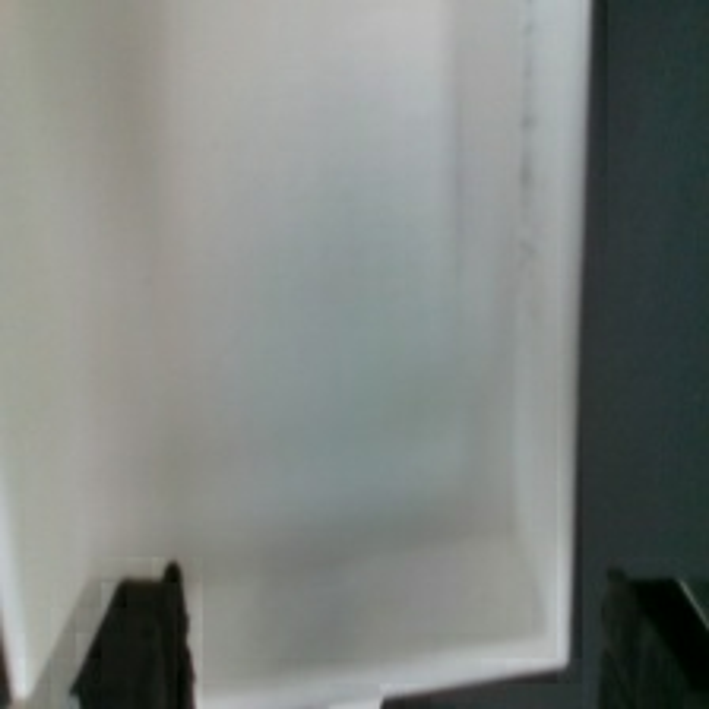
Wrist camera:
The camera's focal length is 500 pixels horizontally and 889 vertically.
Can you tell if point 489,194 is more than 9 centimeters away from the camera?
yes
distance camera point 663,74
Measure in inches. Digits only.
8.1
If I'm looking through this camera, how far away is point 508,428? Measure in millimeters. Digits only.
226
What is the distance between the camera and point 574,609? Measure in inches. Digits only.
9.5
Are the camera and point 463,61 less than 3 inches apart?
no
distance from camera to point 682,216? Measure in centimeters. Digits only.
21.6
